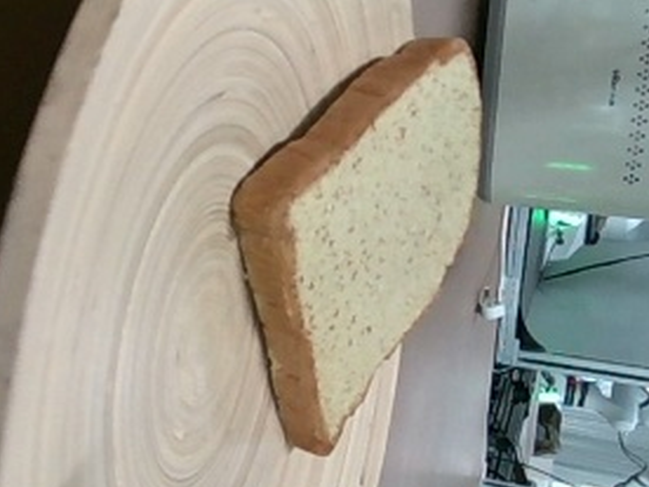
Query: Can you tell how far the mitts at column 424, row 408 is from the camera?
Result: Mitts not found
Query: So how far away from us is the surface at column 581, row 3 in this picture?
Result: 78.3 cm
